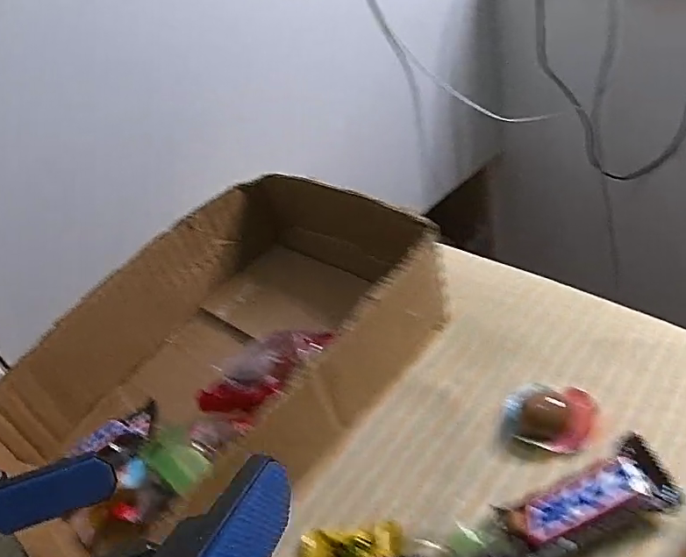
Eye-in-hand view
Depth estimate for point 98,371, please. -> Approx. 32 centimeters
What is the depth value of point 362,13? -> Approx. 46 centimeters
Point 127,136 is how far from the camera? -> Approx. 36 centimeters
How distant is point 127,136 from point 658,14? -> Approx. 49 centimeters
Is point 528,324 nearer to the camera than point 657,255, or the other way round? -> Point 528,324
